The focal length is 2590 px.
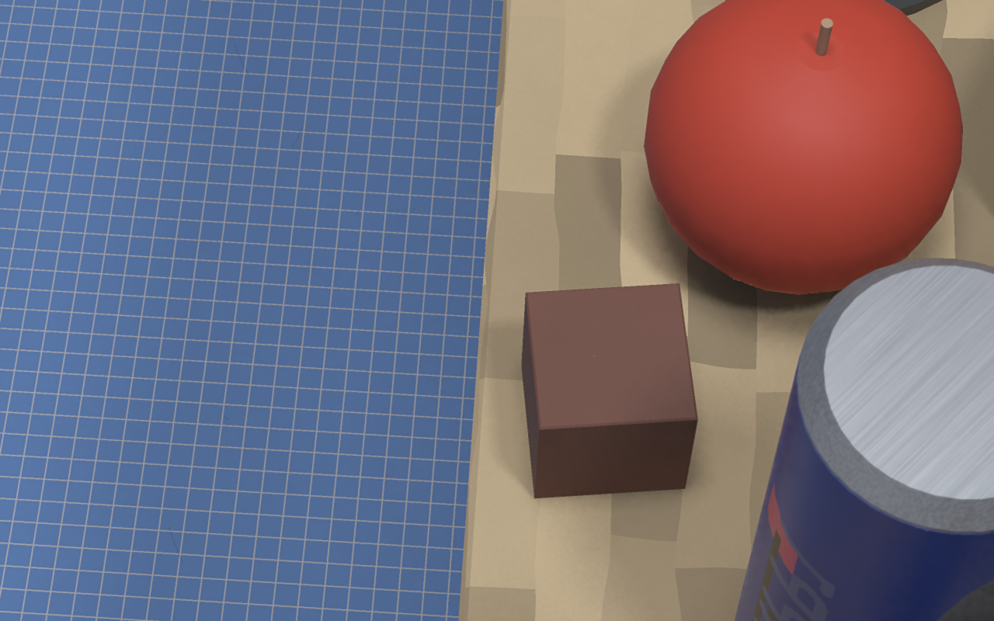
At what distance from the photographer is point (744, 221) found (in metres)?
0.56

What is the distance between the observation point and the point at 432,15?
1684 mm

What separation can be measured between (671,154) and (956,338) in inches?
5.42

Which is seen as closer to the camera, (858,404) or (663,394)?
(858,404)

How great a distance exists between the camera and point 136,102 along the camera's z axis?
1.65m

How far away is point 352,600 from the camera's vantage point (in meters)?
1.48

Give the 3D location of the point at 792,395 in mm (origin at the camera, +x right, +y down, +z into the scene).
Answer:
(51, 15, 446)

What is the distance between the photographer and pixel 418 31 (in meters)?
1.68

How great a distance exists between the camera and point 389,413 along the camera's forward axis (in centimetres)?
153.6

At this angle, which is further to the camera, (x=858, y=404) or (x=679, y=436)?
(x=679, y=436)

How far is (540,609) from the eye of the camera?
560 mm

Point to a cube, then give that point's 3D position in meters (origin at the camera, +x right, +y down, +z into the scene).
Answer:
(607,390), at (0.023, 0.017, 0.549)

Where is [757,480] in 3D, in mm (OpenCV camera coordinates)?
(58, 38, 576)

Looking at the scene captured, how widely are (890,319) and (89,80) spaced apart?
4.142 feet

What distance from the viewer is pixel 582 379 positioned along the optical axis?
0.55 m

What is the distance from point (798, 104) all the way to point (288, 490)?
0.99 metres

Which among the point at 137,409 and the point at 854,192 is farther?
the point at 137,409

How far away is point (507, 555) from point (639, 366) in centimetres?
5.2
